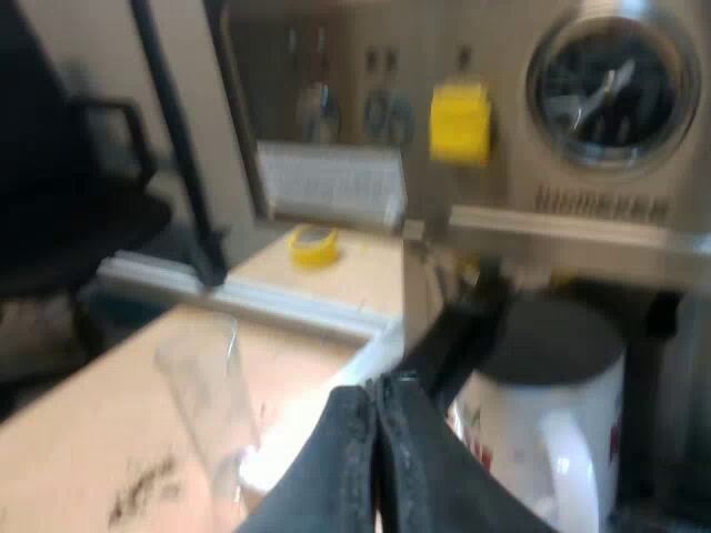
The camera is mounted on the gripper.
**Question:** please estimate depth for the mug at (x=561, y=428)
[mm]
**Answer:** Around 289 mm.

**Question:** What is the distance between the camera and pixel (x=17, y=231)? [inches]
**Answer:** Approximately 62 in.

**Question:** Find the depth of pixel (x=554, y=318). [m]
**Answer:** Roughly 0.33 m.

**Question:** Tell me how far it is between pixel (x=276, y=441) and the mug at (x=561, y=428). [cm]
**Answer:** ~21 cm

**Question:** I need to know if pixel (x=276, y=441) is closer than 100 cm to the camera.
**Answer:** yes

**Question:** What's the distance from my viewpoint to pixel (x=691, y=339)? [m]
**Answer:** 0.30 m.

